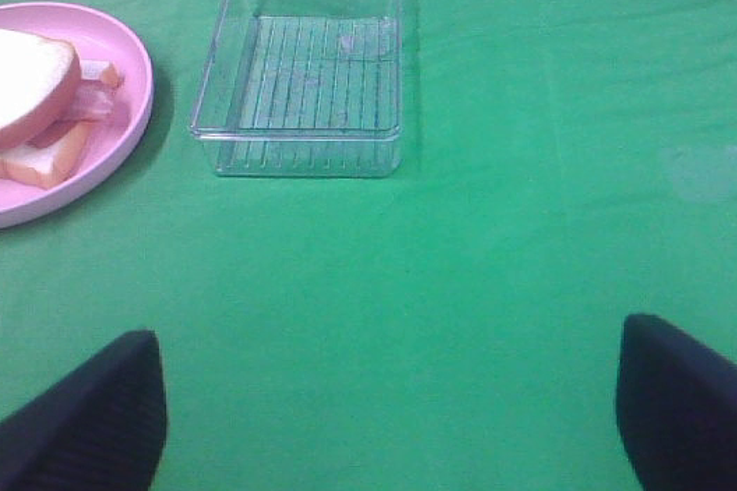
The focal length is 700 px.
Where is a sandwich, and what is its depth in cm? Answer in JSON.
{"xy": [21, 103], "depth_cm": 43.3}
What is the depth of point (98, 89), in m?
0.491
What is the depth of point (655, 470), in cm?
10.7
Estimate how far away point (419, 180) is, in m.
0.460
